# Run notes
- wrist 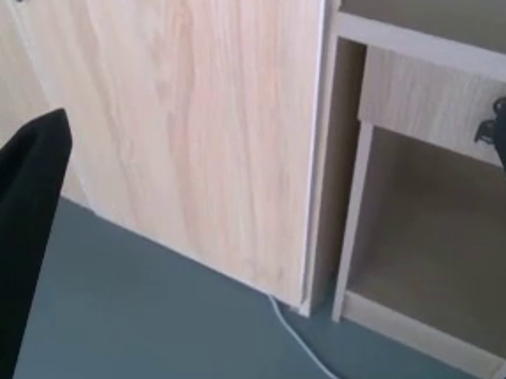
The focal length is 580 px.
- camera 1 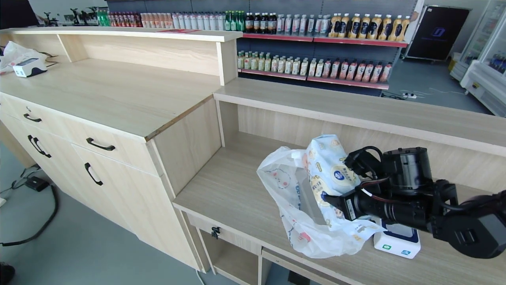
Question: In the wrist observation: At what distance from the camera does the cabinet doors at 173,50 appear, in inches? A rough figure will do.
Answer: 25 in.

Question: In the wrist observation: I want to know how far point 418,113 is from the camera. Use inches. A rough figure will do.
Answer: 22 in.

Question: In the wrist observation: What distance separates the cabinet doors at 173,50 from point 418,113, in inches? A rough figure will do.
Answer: 11 in.

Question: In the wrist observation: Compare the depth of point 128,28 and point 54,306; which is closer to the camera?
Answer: Point 128,28.

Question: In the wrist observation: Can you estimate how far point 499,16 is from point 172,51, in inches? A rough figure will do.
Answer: 13 in.

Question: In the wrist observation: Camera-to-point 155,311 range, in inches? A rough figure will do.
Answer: 40 in.

